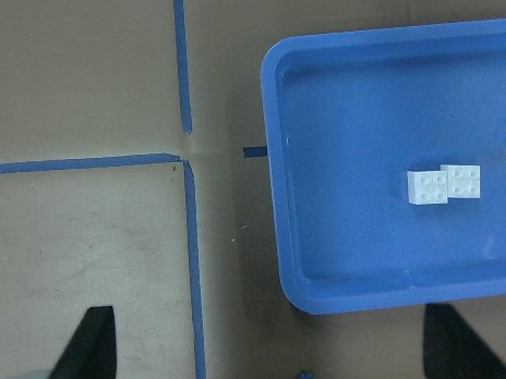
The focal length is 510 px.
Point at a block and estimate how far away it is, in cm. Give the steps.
Position in the image: (428, 187)
Opposite edges: (408, 187), (446, 187)
Apparent span = 446 - 408 = 38 px
Physical span ≈ 3.6 cm
Distance from the camera = focal length × physical span / apparent span = 510 × 3.6 / 38 = 48.3 cm
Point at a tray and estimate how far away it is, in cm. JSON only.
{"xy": [366, 108], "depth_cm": 51.4}
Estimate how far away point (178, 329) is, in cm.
50.2
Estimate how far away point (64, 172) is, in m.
0.505
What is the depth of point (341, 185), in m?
0.511
